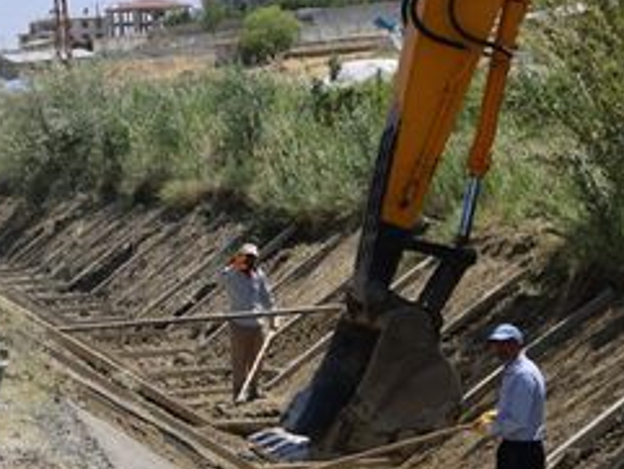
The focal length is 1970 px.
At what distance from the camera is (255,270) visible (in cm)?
1878

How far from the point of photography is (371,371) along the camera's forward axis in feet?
46.6

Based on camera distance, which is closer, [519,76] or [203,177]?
[519,76]

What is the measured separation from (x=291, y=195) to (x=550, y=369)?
10.3 m

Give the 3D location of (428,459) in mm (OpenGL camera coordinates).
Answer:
(925, -1798, -15925)

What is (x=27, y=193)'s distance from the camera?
43.6 meters

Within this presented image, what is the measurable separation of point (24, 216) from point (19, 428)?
30.0 meters

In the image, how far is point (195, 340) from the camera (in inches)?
945

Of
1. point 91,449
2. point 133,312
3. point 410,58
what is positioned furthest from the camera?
point 133,312

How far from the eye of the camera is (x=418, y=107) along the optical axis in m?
14.6

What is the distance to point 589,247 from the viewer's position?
55.3 feet

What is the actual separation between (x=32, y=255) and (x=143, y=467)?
25.5 m

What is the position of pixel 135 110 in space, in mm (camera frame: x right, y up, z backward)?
(-3369, 2385, -37744)

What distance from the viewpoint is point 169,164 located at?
33.9m

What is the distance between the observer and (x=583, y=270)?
17.0 metres

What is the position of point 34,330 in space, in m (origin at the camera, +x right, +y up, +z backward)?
(-2.89, -1.01, -20.53)

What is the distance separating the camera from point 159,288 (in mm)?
28298

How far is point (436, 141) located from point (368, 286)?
118cm

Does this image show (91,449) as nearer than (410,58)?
Yes

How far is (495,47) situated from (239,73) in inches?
722

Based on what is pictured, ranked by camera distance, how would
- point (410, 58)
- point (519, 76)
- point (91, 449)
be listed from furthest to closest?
point (519, 76) → point (410, 58) → point (91, 449)

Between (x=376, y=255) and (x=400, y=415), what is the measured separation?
1234 mm

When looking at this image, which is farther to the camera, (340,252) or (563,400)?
(340,252)
